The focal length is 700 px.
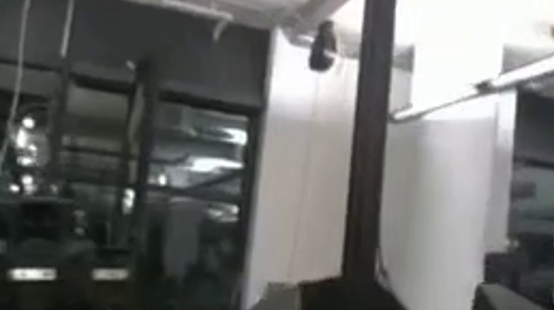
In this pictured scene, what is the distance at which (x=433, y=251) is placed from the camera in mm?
4790

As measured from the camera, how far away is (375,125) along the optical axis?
88.9cm

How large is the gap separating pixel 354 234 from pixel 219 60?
4496 millimetres

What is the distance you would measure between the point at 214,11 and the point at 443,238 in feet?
7.638

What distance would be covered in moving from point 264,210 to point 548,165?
2365 mm

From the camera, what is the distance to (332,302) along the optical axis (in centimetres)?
288.9

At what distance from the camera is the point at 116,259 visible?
29.96 inches

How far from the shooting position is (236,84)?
5276 millimetres

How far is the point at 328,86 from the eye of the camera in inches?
207.34

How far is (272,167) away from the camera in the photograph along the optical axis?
510.2 centimetres

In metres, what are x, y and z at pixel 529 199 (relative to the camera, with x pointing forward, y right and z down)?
(5.371, 2.016, 0.357)

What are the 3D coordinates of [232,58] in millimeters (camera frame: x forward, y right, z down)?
(5303, -324, -717)

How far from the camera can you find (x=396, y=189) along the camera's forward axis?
5.074 metres

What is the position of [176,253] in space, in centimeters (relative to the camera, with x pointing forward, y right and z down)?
(508.3, -72.0, 72.0)

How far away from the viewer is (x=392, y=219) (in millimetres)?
5064
